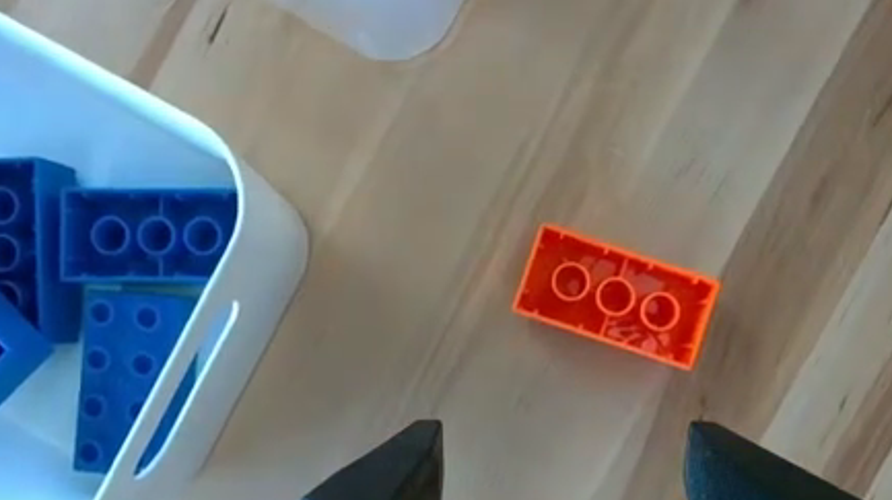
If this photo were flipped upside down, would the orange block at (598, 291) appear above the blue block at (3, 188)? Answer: yes
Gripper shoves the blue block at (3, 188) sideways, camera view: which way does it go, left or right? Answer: left
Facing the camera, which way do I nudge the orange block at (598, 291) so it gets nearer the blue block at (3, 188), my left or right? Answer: right
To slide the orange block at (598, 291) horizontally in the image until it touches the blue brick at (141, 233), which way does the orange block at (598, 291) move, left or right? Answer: left
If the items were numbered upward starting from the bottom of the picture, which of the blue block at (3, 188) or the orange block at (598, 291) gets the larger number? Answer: the blue block
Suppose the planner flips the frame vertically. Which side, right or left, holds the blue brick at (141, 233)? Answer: left
